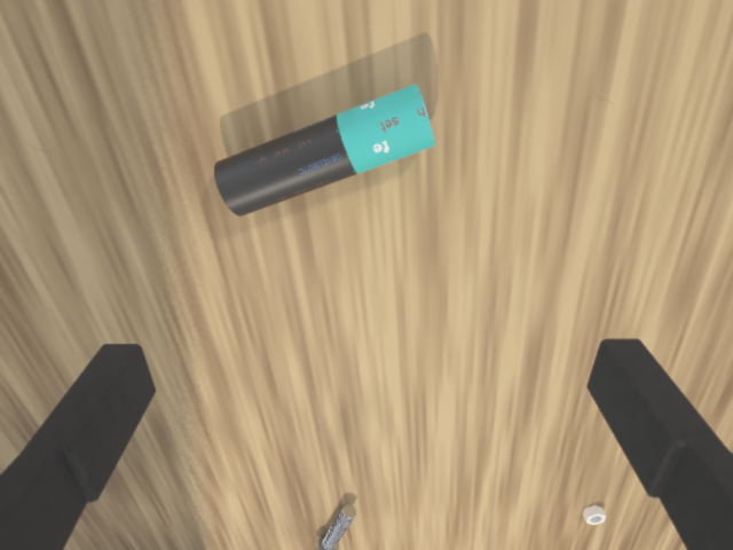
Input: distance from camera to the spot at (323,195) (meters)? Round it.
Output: 0.16
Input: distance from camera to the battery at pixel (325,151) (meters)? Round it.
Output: 0.13
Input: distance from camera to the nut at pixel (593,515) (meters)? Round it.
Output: 0.25
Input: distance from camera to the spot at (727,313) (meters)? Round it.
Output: 0.19
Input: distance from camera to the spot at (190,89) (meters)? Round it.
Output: 0.14
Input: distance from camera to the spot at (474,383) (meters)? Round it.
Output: 0.21
